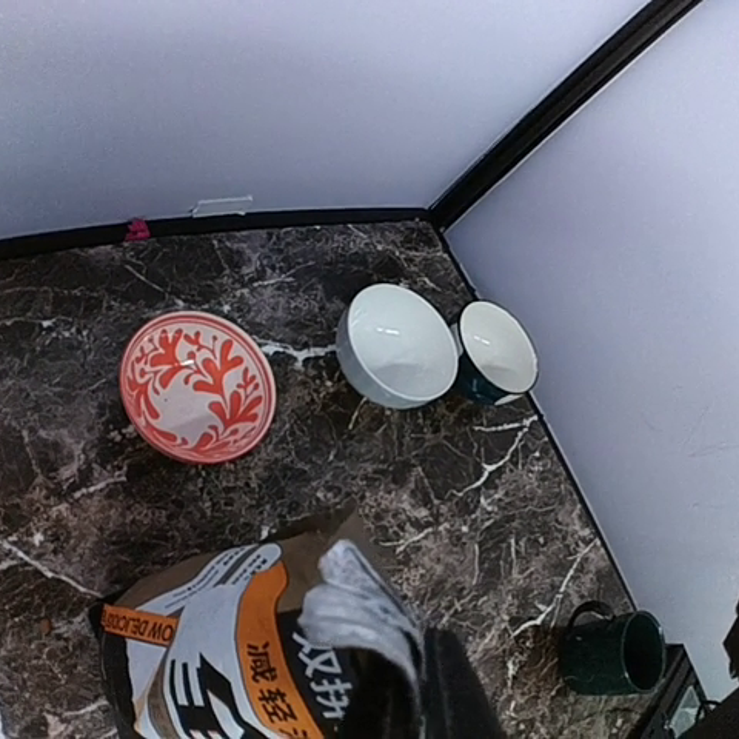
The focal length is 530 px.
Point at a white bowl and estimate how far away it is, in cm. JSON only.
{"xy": [396, 350], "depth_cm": 50.8}
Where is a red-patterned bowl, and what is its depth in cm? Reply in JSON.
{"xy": [197, 384], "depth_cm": 38.8}
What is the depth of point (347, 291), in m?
0.547
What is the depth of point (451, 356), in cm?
50.1
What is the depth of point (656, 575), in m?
0.641
